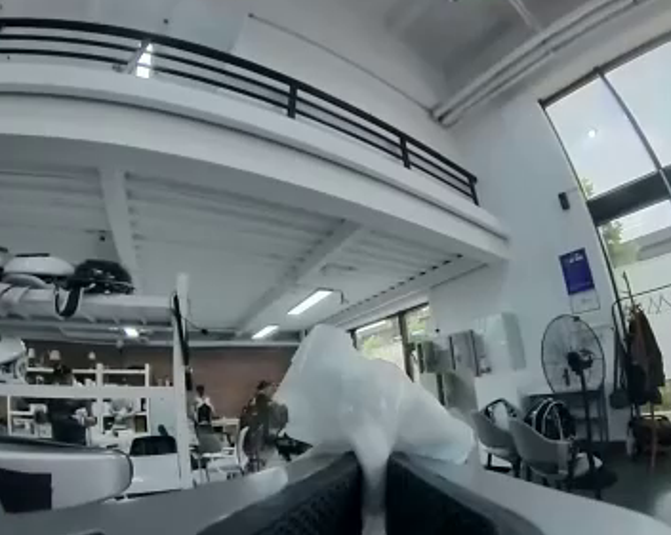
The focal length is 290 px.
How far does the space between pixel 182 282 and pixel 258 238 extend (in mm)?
1773

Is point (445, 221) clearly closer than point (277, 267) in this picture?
Yes

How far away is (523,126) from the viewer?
132.59 inches

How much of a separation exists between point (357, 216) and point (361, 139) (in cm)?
100.5

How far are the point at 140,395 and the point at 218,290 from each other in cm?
340.7

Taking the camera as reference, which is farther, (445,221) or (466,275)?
(466,275)

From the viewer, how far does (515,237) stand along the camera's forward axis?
10.539 feet

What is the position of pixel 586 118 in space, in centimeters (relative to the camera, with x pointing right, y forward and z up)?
(304.8, 276.1, 206.0)

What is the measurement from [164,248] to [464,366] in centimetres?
367.2

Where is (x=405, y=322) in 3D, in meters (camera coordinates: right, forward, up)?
(1.235, 4.987, -0.975)

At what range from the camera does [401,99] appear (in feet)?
12.67

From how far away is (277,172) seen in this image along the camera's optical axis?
192.5 cm

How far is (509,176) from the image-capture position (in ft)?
11.26

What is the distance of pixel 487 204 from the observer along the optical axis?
11.950ft

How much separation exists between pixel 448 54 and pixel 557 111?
196.3 centimetres

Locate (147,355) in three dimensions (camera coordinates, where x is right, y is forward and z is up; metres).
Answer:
(-4.154, 5.712, -1.751)

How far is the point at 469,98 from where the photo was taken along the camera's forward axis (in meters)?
3.77

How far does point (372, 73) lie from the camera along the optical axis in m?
3.61

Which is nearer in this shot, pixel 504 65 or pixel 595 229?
pixel 595 229

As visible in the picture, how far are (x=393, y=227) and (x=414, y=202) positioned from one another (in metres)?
0.31

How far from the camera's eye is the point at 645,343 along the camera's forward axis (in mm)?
1600
